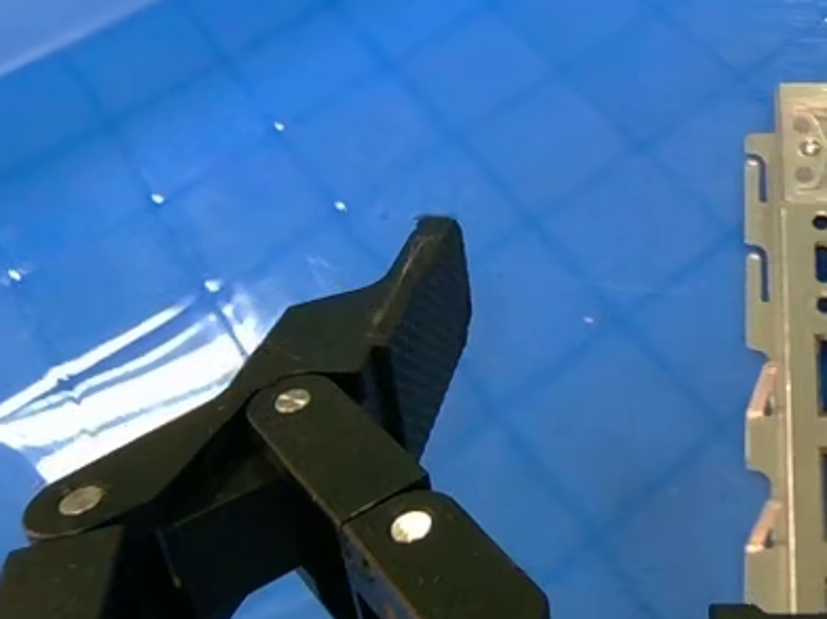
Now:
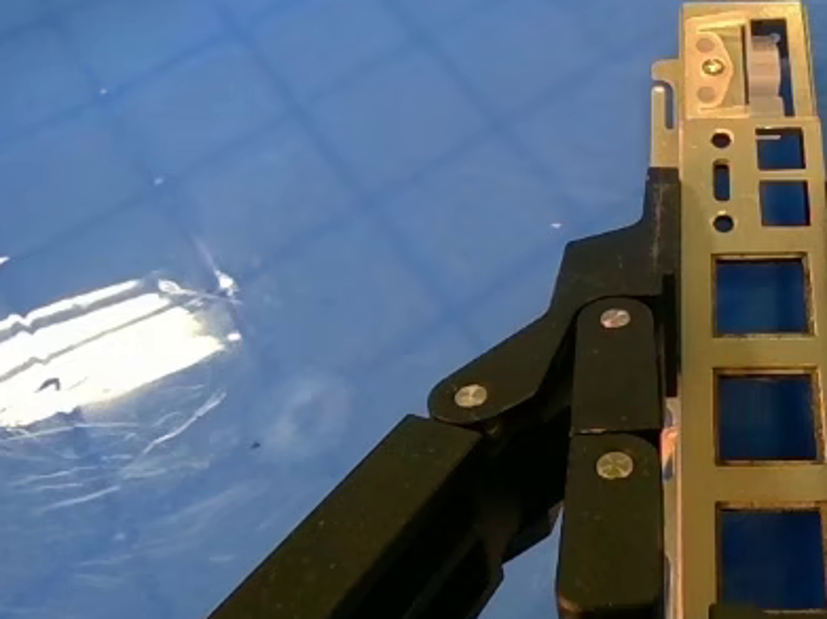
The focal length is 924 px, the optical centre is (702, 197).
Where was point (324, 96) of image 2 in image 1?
[364, 195]
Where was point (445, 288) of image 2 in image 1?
[487, 386]
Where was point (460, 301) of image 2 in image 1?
[501, 398]
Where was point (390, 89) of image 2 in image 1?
[426, 187]
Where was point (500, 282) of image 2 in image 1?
[539, 378]
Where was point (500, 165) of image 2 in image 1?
[534, 260]
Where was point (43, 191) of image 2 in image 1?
[101, 301]
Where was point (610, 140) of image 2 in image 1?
[640, 230]
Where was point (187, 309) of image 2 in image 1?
hidden
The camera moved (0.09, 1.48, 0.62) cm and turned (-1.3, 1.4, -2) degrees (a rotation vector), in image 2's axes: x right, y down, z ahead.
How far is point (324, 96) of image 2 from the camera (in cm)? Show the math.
In image 1: (364, 195)
Lens distortion: small
With the camera's turn undone = (364, 195) rotated by (1.3, -1.4, 2) degrees = (339, 162)
Disparity in y = 162 - 96 = 66 px
Pixels from centre = 162 - 197 = -35 px
Depth = (focal length × move down - pixels from centre × move ahead) / disparity = (924 × 1.48 - (-35) × 0.62) / 66 = (1367.52 - (-21.7)) / 66 = 1389.22 / 66 = 21.0 cm
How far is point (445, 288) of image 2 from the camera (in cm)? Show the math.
In image 1: (487, 386)
Lens distortion: small
With the camera's turn undone = (487, 386) rotated by (1.3, -1.4, 2) degrees = (458, 357)
Disparity in y = 357 - 288 = 69 px
Pixels from centre = 357 - 197 = 160 px
Depth = (focal length × move down - pixels from centre × move ahead) / disparity = (924 × 1.48 - 160 × 0.62) / 69 = (1367.52 - 99.2) / 69 = 1268.32 / 69 = 18.4 cm
